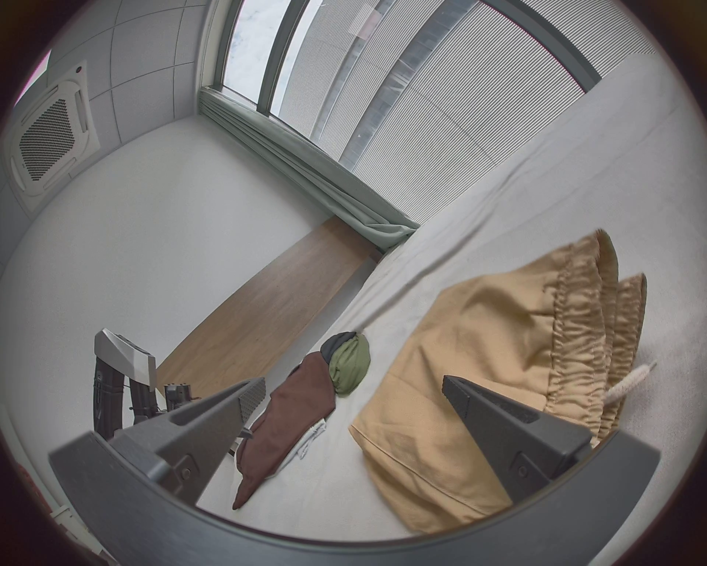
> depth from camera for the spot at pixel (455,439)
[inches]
About 3.5 inches.
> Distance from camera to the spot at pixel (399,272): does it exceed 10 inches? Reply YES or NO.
YES.
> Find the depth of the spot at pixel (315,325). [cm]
About 98.9 centimeters.
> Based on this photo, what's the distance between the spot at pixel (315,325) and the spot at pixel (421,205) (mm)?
About 920 millimeters.
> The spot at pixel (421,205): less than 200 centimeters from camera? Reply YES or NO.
YES.
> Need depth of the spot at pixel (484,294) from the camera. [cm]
About 16.3 centimeters.
